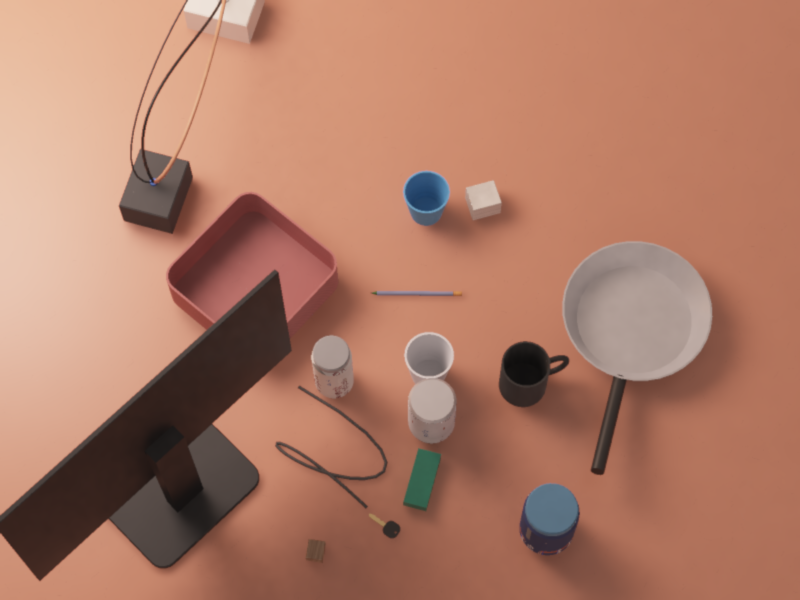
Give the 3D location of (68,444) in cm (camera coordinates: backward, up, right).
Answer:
(-293.9, -22.9, -52.5)

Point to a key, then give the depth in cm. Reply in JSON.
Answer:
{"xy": [387, 527], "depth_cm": 288.4}

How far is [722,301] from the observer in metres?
3.025

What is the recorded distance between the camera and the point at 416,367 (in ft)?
9.778

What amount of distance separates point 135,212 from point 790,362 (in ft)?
3.570

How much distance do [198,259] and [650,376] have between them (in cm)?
76.0

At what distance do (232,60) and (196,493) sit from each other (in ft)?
2.545

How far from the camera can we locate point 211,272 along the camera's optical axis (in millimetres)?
3044

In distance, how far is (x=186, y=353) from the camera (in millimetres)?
2502

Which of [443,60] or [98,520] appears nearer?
[98,520]

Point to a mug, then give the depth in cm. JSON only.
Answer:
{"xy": [527, 373], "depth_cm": 297.6}

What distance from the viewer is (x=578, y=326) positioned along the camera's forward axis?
3005 mm

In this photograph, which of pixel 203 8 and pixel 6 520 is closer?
pixel 6 520

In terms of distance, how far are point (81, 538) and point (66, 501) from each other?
0.175m

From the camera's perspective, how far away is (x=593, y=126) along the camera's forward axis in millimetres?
3143

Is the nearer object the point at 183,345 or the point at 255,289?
the point at 255,289

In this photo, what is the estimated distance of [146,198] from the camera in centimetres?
302.6

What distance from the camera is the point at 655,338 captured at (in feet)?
9.834

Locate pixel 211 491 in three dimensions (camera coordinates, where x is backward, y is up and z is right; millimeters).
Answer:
(-2899, -299, -295)
